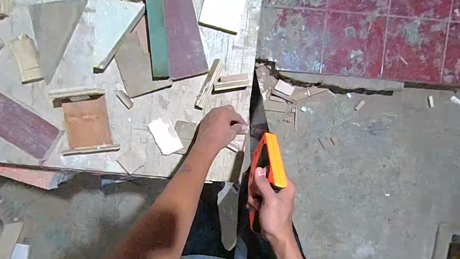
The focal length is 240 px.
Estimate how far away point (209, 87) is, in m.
0.564
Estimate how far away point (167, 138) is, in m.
0.587
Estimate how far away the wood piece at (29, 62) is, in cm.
55.1
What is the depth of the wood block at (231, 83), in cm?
57.5
